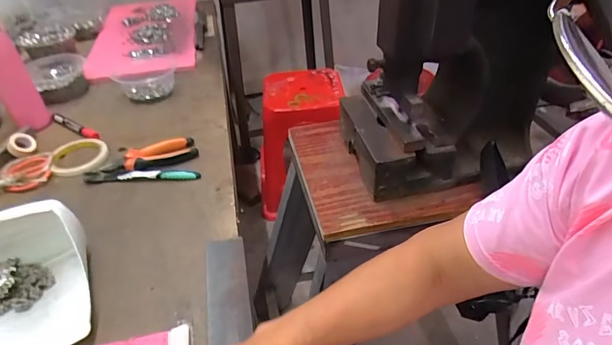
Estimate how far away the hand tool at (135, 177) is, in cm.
65.7
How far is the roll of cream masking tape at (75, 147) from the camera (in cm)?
71.7
